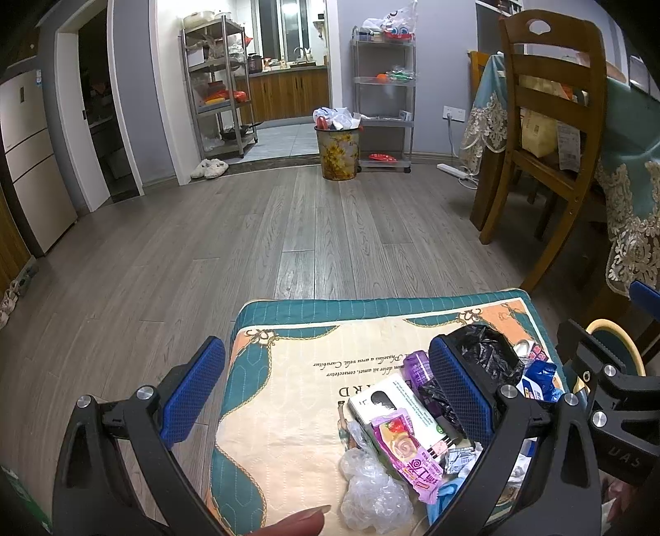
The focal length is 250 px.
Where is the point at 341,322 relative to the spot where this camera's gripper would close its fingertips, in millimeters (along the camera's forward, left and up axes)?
(238, -21, -42)

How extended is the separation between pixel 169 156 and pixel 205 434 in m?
1.72

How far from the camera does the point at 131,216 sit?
127.9cm

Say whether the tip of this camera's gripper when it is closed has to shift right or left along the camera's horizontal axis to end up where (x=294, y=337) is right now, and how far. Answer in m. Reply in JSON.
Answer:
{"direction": "left", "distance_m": 0.047}

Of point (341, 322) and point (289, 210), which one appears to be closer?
point (341, 322)

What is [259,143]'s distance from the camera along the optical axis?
2206 millimetres

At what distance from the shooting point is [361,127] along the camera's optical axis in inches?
46.72

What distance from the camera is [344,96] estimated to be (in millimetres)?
1238

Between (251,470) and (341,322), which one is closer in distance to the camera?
(251,470)

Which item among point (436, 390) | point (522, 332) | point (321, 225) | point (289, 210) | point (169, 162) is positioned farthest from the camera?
point (169, 162)

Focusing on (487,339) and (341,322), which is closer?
(487,339)

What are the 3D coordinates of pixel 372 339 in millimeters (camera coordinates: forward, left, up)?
(348, -64, -99)

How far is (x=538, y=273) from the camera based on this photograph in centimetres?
57.2

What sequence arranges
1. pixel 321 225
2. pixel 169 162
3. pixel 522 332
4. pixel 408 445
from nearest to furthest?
pixel 408 445, pixel 522 332, pixel 321 225, pixel 169 162

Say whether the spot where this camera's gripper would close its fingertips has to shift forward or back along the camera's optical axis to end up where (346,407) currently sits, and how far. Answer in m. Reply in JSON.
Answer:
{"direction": "forward", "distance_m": 0.146}

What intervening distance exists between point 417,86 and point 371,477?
5.776 feet

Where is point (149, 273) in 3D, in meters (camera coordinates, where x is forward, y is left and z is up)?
(0.843, 0.715, -0.011)

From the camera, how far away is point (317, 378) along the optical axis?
30.9 cm

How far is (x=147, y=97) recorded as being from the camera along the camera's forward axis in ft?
3.52

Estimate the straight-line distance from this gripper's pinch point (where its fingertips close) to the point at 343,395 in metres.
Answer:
0.20

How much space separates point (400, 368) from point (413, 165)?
1513 mm

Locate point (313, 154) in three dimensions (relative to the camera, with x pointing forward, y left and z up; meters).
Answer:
(1.738, 0.104, 0.854)

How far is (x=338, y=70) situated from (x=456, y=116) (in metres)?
0.82

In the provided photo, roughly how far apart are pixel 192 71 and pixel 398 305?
7.188 feet

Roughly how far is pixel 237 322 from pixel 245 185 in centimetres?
118.2

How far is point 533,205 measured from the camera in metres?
1.12

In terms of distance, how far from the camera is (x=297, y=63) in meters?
2.56
